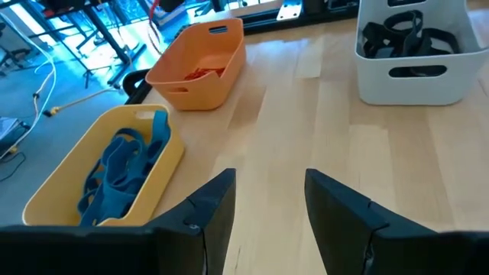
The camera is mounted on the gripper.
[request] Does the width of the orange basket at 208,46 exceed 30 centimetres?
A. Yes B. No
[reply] B
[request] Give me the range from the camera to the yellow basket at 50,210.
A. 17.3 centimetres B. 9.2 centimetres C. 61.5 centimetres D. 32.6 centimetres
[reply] D
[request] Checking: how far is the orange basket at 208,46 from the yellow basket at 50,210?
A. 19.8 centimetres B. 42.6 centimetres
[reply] B
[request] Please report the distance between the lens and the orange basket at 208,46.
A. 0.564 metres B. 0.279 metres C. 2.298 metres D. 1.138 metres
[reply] A
